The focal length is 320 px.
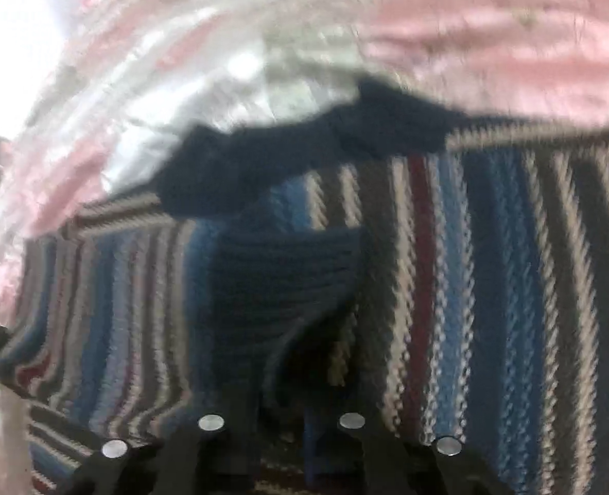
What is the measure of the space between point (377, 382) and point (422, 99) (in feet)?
0.431

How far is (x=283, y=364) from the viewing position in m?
0.112

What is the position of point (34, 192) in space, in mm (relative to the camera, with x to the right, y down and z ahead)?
(-360, -87, 312)

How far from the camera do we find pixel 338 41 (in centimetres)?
16.2

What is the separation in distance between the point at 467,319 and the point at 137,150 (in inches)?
9.42

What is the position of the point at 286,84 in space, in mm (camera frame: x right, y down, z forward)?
(-9, -100, 176)

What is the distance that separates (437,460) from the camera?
61 millimetres

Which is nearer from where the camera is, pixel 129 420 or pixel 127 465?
pixel 127 465

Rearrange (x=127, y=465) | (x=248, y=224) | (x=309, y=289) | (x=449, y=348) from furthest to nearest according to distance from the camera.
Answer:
(x=248, y=224), (x=309, y=289), (x=449, y=348), (x=127, y=465)

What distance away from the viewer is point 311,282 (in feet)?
0.419

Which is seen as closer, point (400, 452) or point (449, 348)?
point (400, 452)

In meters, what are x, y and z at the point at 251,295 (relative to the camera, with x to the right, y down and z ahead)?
(-0.022, 0.021, 0.134)

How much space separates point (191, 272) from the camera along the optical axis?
0.497 ft

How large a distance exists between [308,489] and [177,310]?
106 mm

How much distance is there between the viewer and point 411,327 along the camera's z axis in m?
0.111

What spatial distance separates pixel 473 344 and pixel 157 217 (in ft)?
0.604

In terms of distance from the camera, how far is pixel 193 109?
7.64 inches

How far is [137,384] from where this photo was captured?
150 millimetres

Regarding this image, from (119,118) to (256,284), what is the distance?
0.209 metres

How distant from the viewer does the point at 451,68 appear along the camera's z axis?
0.143 metres

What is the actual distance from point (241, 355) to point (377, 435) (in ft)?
0.240

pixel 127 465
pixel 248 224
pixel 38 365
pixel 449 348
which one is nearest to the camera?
pixel 127 465

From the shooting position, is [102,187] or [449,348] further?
[102,187]
